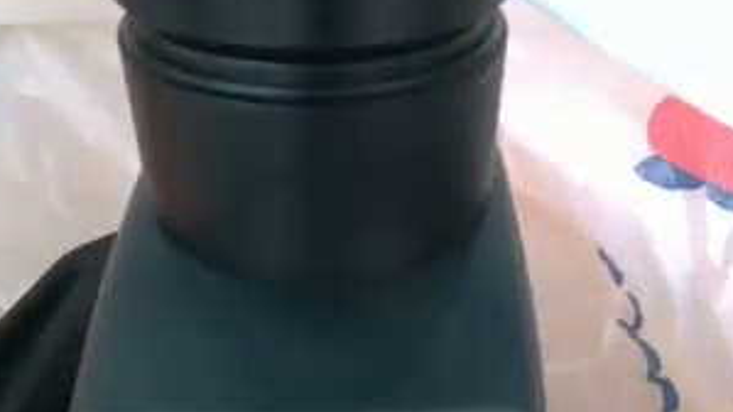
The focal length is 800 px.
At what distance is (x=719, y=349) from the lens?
0.166m

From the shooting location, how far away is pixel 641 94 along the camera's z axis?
16.9 cm

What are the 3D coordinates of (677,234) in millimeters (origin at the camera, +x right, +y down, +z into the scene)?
(68, 6, 174)

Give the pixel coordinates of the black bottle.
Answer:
[307, 339]

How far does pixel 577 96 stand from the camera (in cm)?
17.7

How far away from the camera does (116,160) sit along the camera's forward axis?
0.825 ft

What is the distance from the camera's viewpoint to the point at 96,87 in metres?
0.261

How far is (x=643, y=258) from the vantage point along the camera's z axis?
0.183 m

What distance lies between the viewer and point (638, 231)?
0.181 metres

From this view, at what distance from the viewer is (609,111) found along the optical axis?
0.174 meters
